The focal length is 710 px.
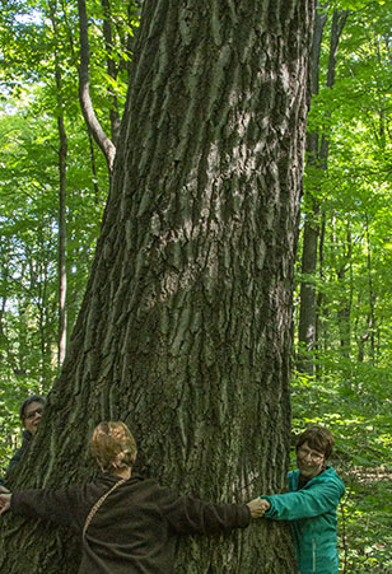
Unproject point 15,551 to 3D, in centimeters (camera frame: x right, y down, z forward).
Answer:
(-81, 119, 323)

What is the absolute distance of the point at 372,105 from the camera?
14.5 meters

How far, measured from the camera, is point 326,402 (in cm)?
766

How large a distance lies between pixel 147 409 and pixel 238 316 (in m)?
0.57

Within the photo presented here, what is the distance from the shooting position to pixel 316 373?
10.8 meters

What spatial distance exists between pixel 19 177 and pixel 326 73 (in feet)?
29.2

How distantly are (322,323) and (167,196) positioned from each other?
20.2 m

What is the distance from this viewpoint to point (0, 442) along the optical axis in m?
10.6

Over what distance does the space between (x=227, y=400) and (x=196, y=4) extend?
1797 millimetres

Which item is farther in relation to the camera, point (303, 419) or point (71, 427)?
point (303, 419)

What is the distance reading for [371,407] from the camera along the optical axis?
752 centimetres

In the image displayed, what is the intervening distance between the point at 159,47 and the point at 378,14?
1545 centimetres

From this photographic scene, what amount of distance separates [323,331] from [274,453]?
19846 mm

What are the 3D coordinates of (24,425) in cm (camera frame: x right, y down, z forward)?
(-129, 105, 541)

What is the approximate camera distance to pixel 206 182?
10.3 feet

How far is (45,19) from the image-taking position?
487 inches

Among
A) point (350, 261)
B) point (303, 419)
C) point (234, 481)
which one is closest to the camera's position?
point (234, 481)

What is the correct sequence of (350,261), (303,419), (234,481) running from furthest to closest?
1. (350,261)
2. (303,419)
3. (234,481)

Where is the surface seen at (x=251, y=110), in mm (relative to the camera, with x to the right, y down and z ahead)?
(251, -801, 3218)

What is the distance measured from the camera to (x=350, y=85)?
14.6 m

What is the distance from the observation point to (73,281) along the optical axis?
63.3 feet

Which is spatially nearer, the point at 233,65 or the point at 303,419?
the point at 233,65

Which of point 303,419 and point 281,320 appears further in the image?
point 303,419
